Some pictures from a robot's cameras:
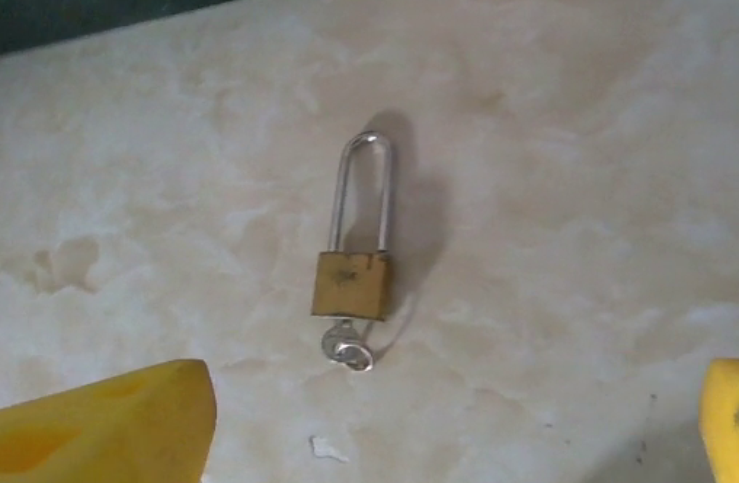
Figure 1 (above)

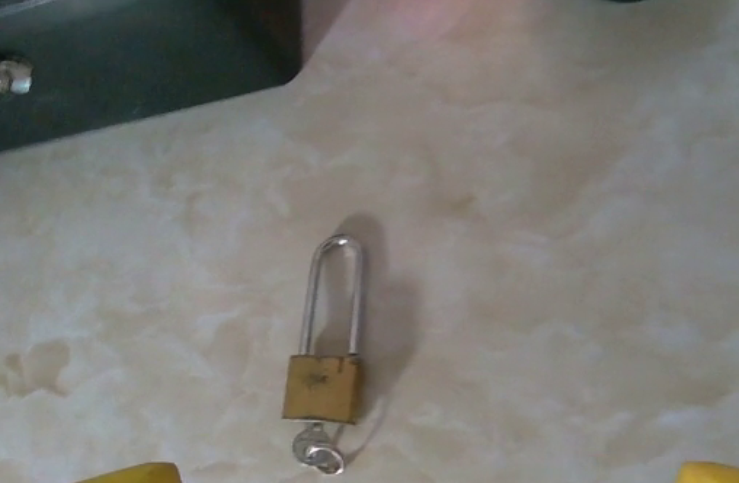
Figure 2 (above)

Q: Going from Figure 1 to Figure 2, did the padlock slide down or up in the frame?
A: down
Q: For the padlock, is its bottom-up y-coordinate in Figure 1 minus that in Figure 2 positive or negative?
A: positive
